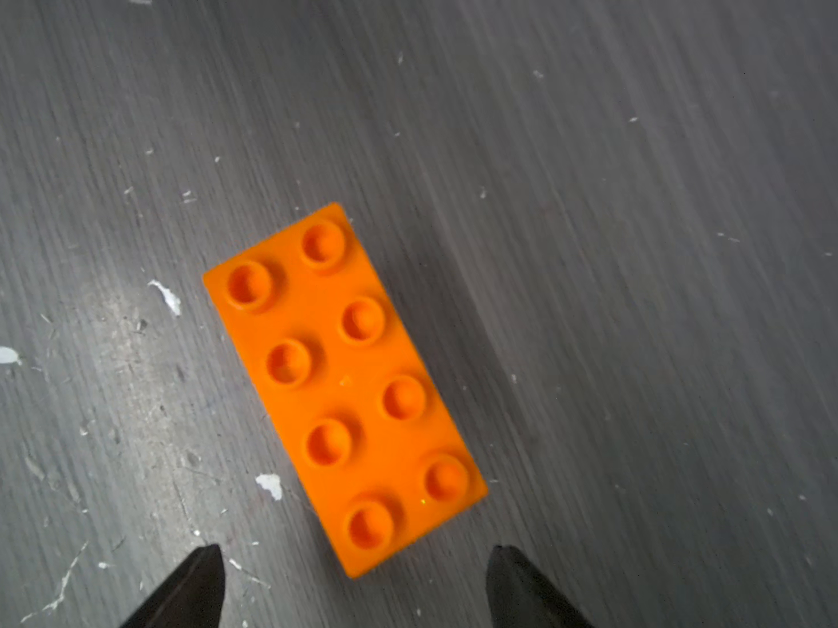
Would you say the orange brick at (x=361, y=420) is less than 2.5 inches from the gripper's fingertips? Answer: Yep.
